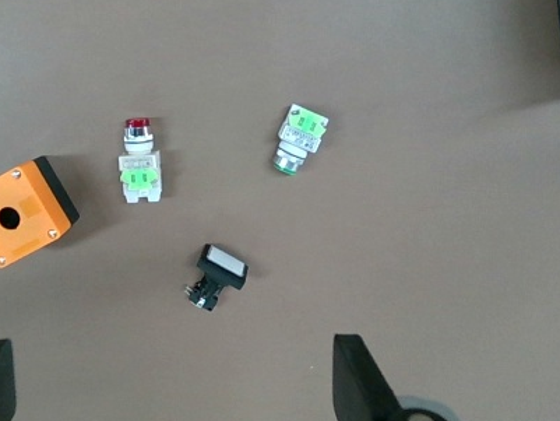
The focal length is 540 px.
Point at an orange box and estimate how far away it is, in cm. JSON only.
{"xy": [21, 211], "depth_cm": 50.1}
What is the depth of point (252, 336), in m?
0.577
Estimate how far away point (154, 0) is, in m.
0.528
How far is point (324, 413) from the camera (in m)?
0.587
